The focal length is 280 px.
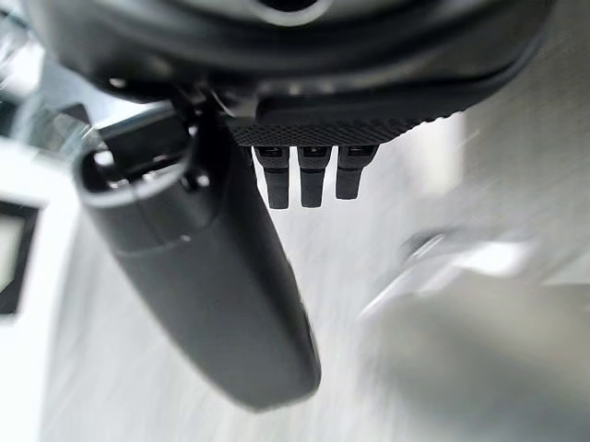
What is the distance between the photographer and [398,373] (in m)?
0.559

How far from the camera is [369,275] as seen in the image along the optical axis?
24.43 inches

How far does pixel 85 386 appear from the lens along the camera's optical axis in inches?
39.88

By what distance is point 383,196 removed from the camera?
25.11 inches

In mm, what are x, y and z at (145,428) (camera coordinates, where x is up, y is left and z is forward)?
(-621, 463, 841)

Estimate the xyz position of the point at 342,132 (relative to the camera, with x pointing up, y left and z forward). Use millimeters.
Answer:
(23, -11, 71)

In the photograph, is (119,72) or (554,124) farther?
(554,124)

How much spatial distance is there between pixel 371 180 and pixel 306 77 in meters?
0.637

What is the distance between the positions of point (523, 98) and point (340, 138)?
26.62 inches

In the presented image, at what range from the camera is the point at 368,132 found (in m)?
0.070

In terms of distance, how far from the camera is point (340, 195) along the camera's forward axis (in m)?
0.165

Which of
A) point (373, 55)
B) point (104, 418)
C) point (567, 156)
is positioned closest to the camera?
point (373, 55)

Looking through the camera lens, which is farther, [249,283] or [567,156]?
[567,156]

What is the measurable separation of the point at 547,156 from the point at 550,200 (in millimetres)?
84

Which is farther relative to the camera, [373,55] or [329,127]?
[329,127]

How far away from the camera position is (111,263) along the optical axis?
106.7 cm

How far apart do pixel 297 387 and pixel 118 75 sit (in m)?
0.083

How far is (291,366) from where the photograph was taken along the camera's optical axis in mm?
73

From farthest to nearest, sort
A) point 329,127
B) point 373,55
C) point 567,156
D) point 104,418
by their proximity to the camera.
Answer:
point 104,418 → point 567,156 → point 329,127 → point 373,55

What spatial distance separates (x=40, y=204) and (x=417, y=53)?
63.16 inches

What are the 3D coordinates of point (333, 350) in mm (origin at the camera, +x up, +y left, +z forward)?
(-285, -78, 628)

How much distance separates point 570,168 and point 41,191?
1740 millimetres

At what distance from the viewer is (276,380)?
0.074 m
